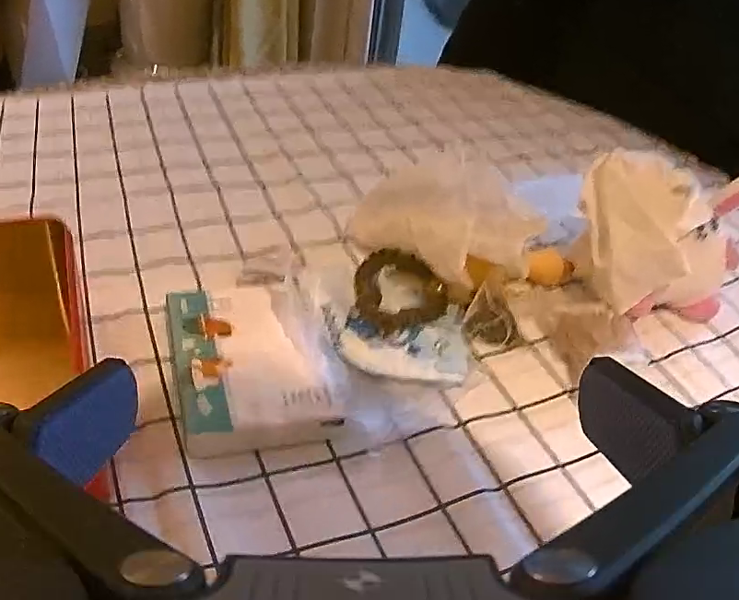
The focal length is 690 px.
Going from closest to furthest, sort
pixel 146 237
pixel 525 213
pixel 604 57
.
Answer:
pixel 525 213, pixel 146 237, pixel 604 57

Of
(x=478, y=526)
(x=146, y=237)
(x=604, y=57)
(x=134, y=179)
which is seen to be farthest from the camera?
(x=604, y=57)

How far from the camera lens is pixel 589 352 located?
0.39 m

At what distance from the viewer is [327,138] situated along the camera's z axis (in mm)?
645

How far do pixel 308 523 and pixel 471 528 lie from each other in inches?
2.87

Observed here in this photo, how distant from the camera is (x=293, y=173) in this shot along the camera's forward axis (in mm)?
584

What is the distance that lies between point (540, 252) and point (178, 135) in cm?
36.0

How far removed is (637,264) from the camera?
1.315 ft

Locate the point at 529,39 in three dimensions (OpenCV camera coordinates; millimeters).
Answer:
(226, -359, 893)

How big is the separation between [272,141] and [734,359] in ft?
1.45

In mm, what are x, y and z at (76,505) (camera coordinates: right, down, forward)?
(-34, 26, 75)

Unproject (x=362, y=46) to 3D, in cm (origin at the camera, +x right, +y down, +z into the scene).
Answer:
(-1.8, -69.3, 180.1)

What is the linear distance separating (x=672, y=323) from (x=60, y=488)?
47.3 centimetres

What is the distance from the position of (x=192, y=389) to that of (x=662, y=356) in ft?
1.01

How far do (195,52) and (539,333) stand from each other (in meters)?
1.68

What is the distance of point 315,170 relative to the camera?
0.59 m

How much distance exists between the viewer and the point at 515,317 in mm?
430

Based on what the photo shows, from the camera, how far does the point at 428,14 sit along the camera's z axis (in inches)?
77.11

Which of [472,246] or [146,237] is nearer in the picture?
[472,246]

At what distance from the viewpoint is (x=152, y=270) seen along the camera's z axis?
1.496 ft

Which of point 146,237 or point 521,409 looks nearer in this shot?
point 521,409

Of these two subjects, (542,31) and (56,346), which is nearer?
(56,346)

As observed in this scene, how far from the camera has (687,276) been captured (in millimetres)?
437
